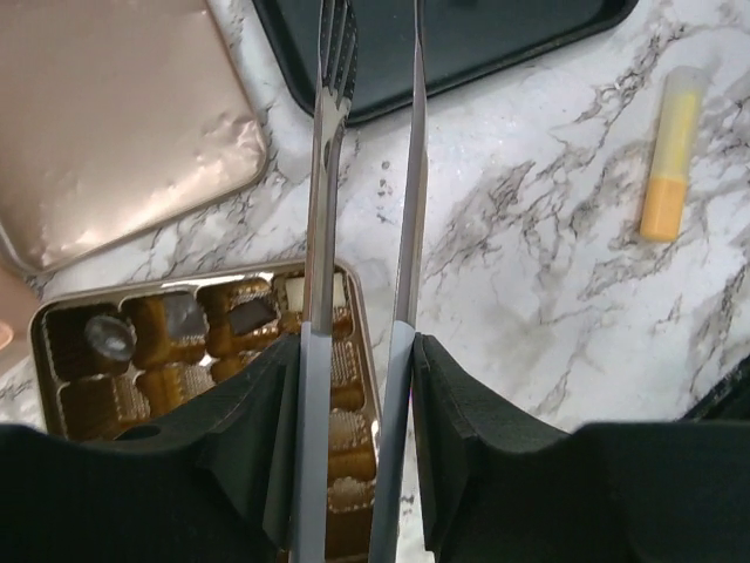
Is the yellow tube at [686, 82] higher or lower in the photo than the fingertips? higher
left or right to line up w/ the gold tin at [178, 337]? left
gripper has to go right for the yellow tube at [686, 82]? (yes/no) yes
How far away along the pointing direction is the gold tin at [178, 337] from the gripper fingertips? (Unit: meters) 0.079 meters
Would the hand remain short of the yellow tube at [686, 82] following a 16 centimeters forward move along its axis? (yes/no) yes
